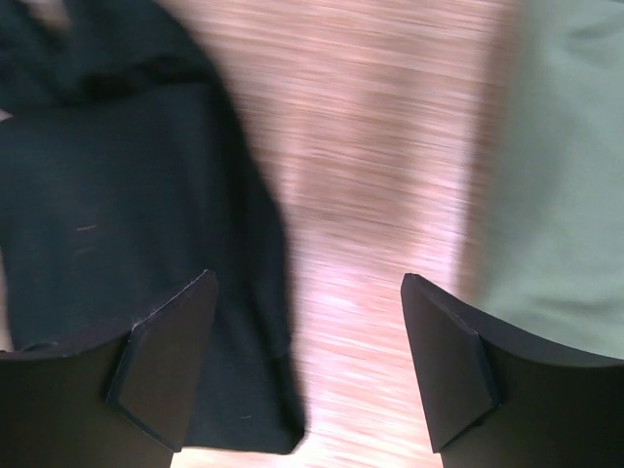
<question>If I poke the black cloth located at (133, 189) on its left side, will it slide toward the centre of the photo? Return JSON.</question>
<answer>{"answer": "yes"}</answer>
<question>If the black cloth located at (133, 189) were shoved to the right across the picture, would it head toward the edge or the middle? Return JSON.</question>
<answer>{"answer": "the middle"}</answer>
